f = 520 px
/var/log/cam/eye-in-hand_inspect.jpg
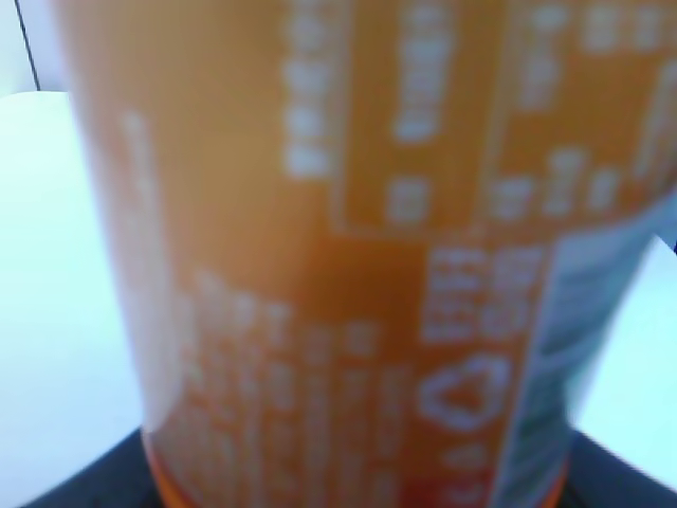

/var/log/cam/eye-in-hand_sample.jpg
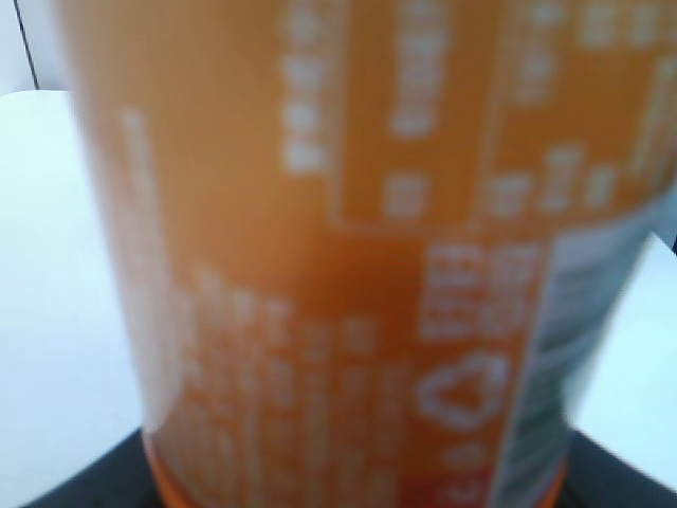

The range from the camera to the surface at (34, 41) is 59 centimeters.
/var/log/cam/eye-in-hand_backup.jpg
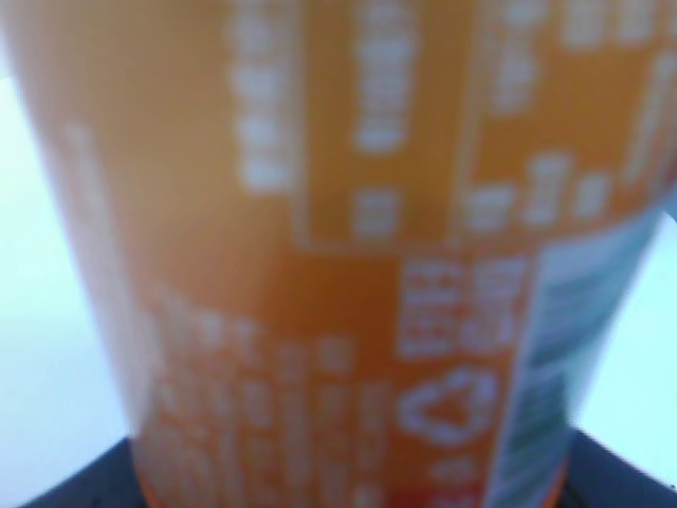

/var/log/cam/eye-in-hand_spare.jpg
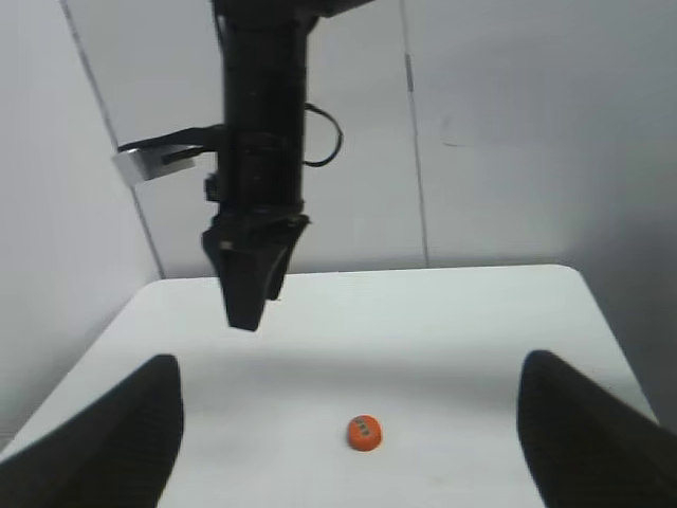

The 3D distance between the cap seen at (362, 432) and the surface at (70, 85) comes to 55 centimeters.
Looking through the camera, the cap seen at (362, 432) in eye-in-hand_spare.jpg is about 46 centimeters away.
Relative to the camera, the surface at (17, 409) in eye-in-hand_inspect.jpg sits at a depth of 20 centimeters.
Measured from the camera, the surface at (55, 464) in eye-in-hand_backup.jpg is 17 centimeters away.
